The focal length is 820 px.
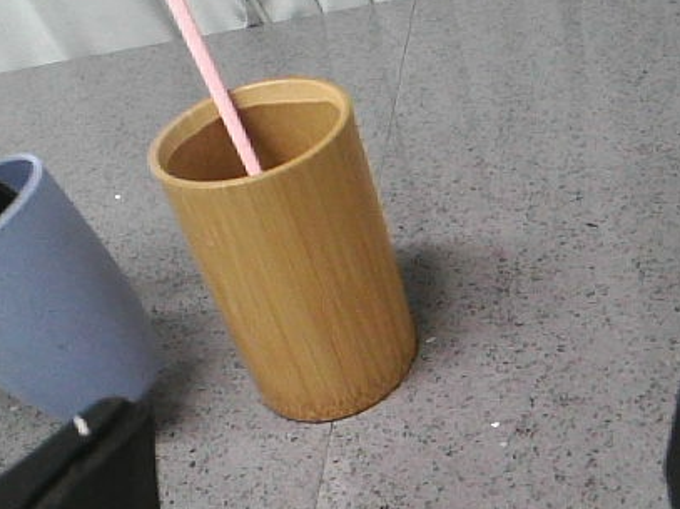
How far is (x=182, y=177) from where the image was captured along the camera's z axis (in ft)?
1.10

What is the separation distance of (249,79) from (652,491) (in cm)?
48.7

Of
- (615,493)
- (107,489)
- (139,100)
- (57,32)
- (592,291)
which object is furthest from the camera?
(57,32)

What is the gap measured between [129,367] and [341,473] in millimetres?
111

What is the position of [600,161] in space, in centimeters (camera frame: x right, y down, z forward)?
(15.1, -5.4, 46.7)

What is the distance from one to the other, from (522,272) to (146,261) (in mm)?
234

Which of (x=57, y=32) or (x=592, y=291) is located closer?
(x=592, y=291)

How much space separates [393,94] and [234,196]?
32.6 cm

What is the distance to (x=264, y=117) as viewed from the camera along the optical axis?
0.36 m

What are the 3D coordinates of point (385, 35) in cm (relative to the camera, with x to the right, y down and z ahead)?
(3.8, -18.2, 67.9)

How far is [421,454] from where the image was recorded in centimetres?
34.3

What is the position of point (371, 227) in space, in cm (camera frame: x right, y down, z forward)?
(1.3, -1.1, 33.1)

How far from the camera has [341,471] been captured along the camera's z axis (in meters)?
0.35

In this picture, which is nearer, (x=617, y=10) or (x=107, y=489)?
(x=107, y=489)

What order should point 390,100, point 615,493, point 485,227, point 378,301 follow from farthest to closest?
point 390,100 → point 485,227 → point 378,301 → point 615,493

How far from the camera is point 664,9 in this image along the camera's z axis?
0.59 metres

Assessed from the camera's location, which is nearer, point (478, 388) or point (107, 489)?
point (107, 489)

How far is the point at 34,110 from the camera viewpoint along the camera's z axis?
751 mm

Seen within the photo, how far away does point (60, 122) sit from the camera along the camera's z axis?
0.71 meters

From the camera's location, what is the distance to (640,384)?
0.34m

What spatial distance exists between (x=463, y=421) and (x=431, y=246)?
0.12 metres

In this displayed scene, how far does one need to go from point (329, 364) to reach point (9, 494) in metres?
0.26

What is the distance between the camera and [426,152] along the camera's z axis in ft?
1.72
